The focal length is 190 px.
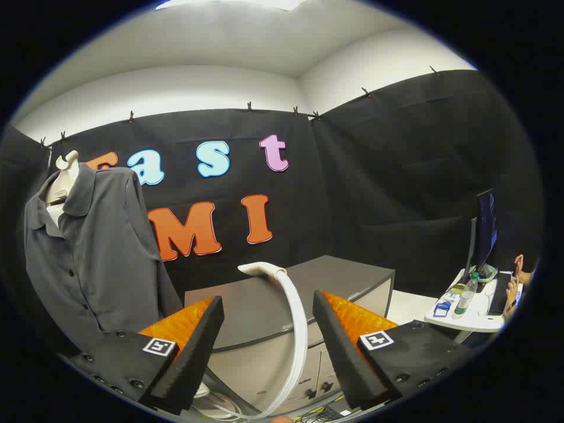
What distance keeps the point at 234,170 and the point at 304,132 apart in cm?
74.3

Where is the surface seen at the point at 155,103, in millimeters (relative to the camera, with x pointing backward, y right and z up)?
(-1144, -1066, 1117)

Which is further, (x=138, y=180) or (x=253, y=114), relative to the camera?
(x=253, y=114)

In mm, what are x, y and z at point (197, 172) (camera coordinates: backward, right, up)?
(-1038, -495, 270)

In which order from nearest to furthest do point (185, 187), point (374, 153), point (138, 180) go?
point (138, 180), point (185, 187), point (374, 153)

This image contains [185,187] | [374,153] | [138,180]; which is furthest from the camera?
[374,153]

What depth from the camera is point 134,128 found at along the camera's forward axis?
2.781 ft

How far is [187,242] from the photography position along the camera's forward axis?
95.2 centimetres

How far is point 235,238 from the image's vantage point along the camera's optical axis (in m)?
1.123

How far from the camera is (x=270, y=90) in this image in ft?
5.887

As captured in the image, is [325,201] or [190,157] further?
[325,201]

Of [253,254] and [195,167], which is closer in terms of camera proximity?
[195,167]

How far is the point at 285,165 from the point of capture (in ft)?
4.494

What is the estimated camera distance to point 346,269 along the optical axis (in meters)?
0.566

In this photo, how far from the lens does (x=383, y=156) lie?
1.091 m

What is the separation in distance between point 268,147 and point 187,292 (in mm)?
1180

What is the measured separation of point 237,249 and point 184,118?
1.060m

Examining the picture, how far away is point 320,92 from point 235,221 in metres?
2.008

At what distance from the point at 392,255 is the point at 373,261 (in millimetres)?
172

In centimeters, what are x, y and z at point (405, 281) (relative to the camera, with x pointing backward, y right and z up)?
(-104.7, 86.8, -53.1)

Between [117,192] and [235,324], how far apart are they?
16.82 inches

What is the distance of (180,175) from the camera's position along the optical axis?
0.981m

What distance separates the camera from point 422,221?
954 millimetres
